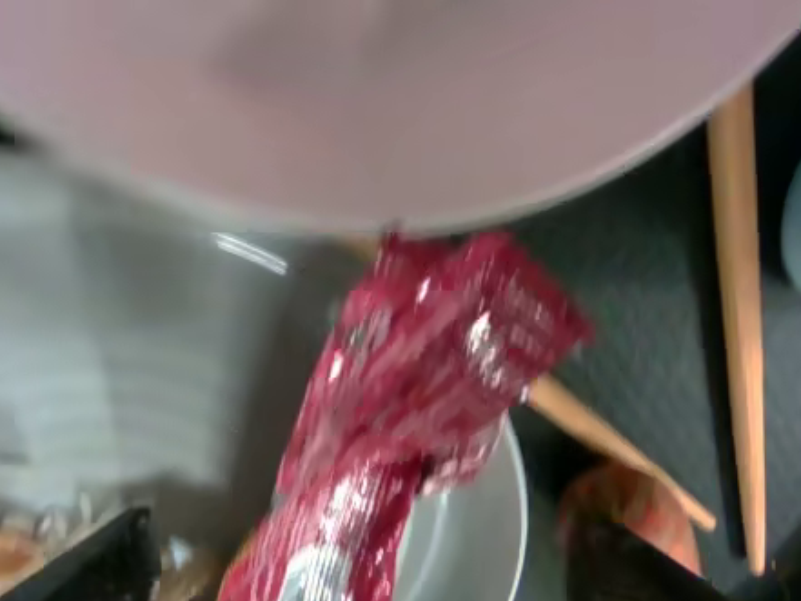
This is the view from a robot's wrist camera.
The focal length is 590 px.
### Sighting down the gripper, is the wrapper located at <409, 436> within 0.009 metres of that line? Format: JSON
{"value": false}

